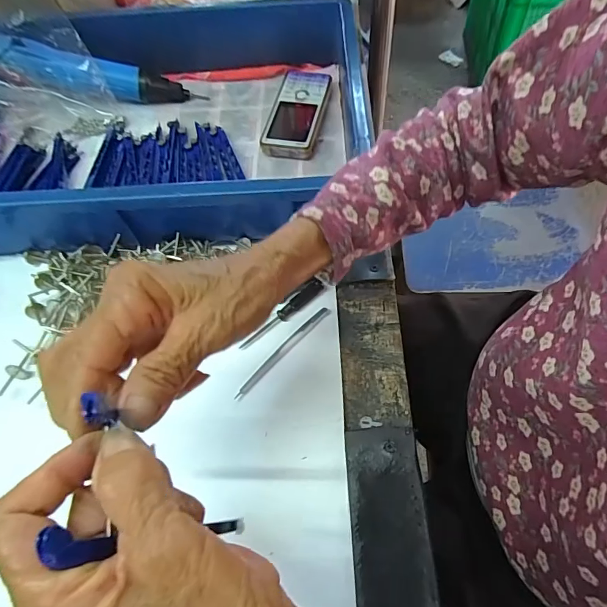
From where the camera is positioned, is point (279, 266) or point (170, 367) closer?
point (170, 367)

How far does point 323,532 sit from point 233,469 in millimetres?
82

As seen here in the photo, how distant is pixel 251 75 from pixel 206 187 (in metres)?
0.275

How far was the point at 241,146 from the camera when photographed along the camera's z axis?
493 mm

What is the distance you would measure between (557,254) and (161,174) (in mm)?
1011

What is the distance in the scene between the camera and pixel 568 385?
218mm

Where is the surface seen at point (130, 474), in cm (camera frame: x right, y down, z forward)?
(-5.9, 6.0, 14.1)

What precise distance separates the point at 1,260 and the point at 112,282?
32.5 cm

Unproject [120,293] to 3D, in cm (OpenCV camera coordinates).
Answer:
(-7.7, -0.2, 18.7)

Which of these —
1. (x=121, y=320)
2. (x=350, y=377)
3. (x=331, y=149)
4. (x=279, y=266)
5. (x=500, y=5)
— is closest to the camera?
(x=121, y=320)

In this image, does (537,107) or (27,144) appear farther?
(27,144)

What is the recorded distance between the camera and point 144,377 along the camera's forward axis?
0.182 metres

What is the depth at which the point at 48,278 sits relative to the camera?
1.340 feet

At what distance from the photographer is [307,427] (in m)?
0.310

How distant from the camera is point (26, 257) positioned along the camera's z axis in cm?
43.0

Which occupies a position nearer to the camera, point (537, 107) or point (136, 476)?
point (136, 476)

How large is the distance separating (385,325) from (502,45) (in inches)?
59.09

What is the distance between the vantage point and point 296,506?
0.276m

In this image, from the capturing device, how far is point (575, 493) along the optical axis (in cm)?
21.8

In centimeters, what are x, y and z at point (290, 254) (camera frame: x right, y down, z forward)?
(-0.6, -2.5, 23.3)

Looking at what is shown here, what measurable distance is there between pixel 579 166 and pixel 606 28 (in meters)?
0.061

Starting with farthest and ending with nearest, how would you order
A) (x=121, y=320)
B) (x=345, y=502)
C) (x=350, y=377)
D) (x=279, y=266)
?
(x=350, y=377), (x=345, y=502), (x=279, y=266), (x=121, y=320)

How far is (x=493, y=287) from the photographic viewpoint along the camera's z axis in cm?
102.0
